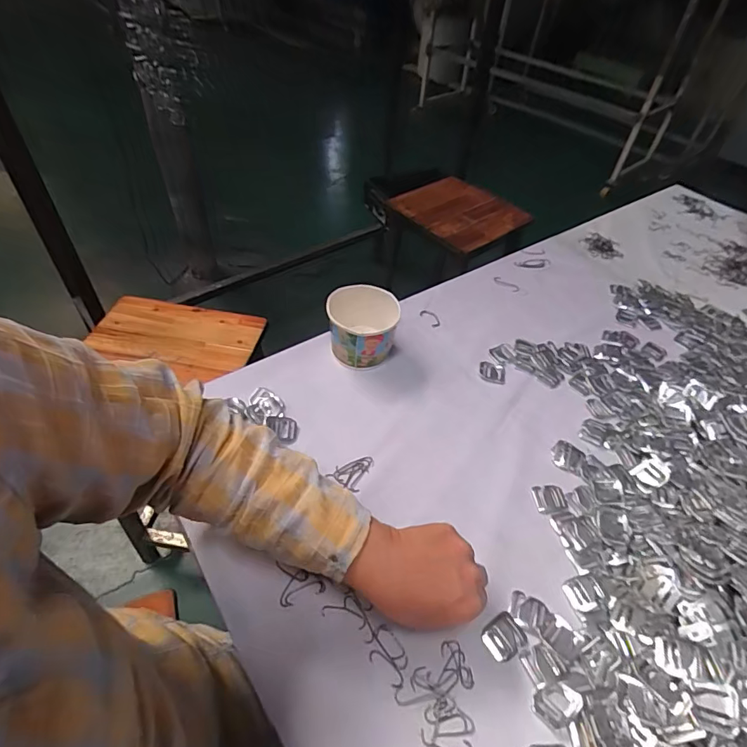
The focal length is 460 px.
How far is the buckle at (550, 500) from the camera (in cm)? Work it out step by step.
Endpoints: (534, 500), (567, 500)
True size ≈ 3.6 cm
Size in pixels = 567 - 534 = 33 px
Distance from the camera = focal length · true size / size in pixels = 460 · 3.6 / 33 = 50.2 cm
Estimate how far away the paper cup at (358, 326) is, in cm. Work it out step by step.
Endpoints: (363, 284), (363, 368)
True size ≈ 11.1 cm
Size in pixels = 368 - 284 = 84 px
Distance from the camera = focal length · true size / size in pixels = 460 · 11.1 / 84 = 60.8 cm
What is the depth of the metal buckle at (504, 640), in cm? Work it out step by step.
Endpoints: (489, 621), (517, 655)
True size ≈ 3.8 cm
Size in pixels = √((517 - 489)² + (655 - 621)²) = 44 px
Distance from the camera = focal length · true size / size in pixels = 460 · 3.8 / 44 = 39.7 cm
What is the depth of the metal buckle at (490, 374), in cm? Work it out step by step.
Endpoints: (478, 372), (505, 372)
True size ≈ 3.6 cm
Size in pixels = 505 - 478 = 27 px
Distance from the camera = focal length · true size / size in pixels = 460 · 3.6 / 27 = 61.3 cm
